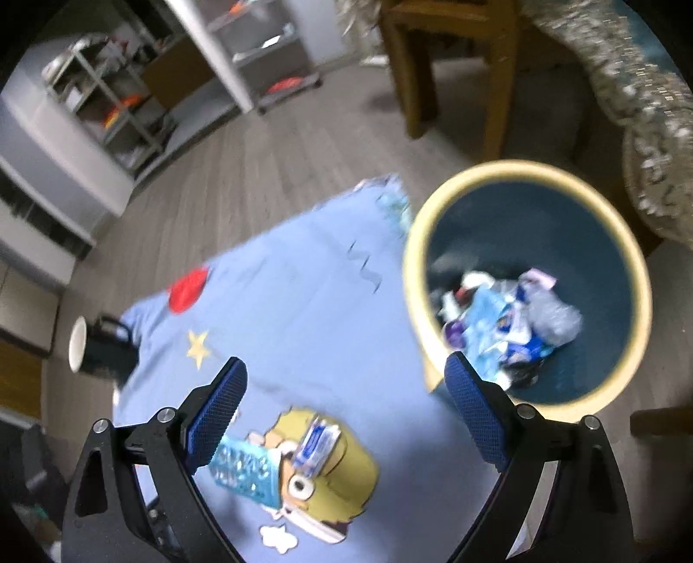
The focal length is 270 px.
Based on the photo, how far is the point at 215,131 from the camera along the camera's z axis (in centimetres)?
119.0

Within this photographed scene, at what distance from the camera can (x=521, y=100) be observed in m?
0.634

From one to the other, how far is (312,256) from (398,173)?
45.6 cm

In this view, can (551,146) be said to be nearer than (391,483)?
No

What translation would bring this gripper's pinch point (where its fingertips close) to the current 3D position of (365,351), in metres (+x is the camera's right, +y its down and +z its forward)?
(0.015, 0.021, 0.099)

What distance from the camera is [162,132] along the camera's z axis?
60.09 inches

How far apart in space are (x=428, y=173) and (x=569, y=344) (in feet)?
1.645

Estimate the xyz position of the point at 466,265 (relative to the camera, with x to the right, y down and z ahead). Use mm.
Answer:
(178, -31, 369)

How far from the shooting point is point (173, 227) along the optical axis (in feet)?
2.896

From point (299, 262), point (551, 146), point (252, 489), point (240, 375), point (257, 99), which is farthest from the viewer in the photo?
point (257, 99)

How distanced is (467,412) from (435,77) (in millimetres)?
1206

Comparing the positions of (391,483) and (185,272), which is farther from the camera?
(185,272)

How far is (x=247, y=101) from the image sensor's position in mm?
1122

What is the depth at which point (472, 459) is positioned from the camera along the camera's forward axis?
163mm

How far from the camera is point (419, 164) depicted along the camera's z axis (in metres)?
0.622

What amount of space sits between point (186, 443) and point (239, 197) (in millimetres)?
864

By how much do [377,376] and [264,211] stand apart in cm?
63.7

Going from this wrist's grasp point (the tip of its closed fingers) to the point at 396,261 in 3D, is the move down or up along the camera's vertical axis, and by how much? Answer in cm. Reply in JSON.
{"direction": "up", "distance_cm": 6.0}

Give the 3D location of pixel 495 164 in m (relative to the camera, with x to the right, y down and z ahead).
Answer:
(0.161, -0.132, 0.236)

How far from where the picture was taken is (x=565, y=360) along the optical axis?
278 mm

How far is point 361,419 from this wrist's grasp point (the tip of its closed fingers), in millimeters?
108

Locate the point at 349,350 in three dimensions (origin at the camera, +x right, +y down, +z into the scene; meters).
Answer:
(0.002, 0.058, 0.233)

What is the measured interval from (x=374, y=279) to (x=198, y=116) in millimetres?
2215

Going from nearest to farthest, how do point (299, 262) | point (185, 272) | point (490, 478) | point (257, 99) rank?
point (490, 478) < point (299, 262) < point (185, 272) < point (257, 99)

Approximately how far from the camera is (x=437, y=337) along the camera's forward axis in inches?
7.49

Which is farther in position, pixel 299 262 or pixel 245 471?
pixel 299 262

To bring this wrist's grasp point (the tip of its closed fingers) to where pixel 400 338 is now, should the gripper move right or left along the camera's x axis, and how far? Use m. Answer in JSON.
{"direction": "right", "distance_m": 0.045}
